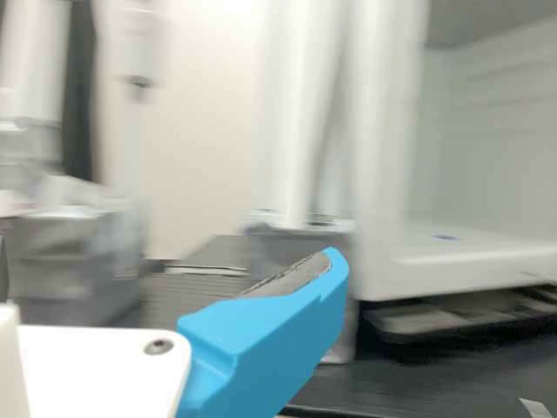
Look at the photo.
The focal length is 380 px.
1. What distance is the spot at pixel (459,255) from the camera at in cm?
I'd say 36.3 centimetres.
2. What's the camera depth reading for the spot at pixel (183,188) in cm?
The spot at pixel (183,188) sits about 96.9 centimetres away.
3. what is distance of the spot at pixel (156,135) to the camera
(Unit: cm)
It's roughly 96.3 centimetres from the lens.
4. Which of the spot at pixel (378,341) and the spot at pixel (128,263) is at the front, depth-wise?
The spot at pixel (378,341) is in front.
5. Identify the one closer to the camera: the spot at pixel (511,17) or the spot at pixel (71,245).
Pretty sure it's the spot at pixel (71,245).
